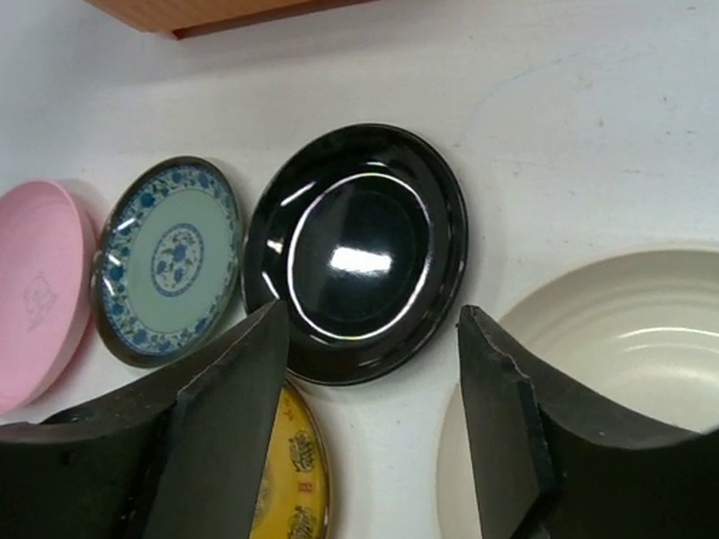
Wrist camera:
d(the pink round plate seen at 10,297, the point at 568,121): 491 millimetres
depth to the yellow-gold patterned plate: 313 millimetres
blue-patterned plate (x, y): 169,257
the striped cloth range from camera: not found
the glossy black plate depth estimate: 324 millimetres
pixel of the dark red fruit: not in this picture
